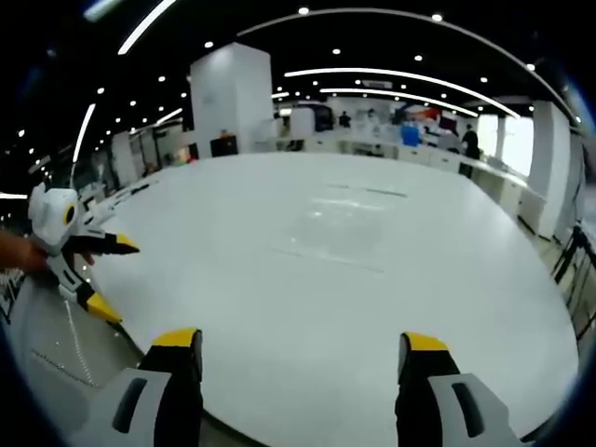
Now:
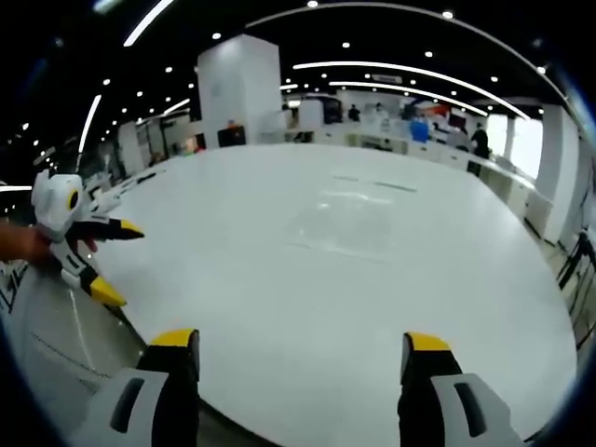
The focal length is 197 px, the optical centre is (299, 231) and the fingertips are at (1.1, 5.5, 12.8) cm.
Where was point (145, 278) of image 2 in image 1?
[140, 289]
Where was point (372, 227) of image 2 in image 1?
[363, 234]
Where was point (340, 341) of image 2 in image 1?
[334, 346]
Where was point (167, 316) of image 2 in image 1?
[162, 326]
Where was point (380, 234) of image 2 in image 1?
[372, 240]
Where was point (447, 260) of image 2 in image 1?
[440, 263]
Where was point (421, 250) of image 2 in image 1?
[414, 255]
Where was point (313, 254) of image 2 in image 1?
[306, 262]
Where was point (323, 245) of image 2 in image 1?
[316, 253]
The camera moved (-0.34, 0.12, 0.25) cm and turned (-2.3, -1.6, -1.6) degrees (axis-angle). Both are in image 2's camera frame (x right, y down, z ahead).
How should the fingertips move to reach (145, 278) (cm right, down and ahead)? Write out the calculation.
Same point in image 1: (140, 289)
Lens distortion: too large to triangulate
Depth by eye ≈ 22.3 cm
Right of the camera ≈ -23.2 cm
Down from the camera ≈ 7.2 cm
Offset = (right, down, depth) − fingertips = (-23.2, 7.2, 22.3) − (1.1, 5.5, 12.8) = (-24.3, 1.7, 9.5) cm
Between the fingers? no
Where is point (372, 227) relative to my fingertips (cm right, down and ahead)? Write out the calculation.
Same point in image 1: (363, 234)
Lens distortion: small
Without the rotation = (363, 234) rotated by (2.3, 1.6, 1.6) degrees = (369, 228)
Parallax in x = 369 − 372 = -3 px, too small to triangulate
Depth by eye ≈ 29.6 cm
Right of the camera ≈ 11.5 cm
Down from the camera ≈ -0.5 cm
Offset = (right, down, depth) − fingertips = (11.5, -0.5, 29.6) − (1.1, 5.5, 12.8) = (10.4, -6.0, 16.8) cm
Between the fingers? no
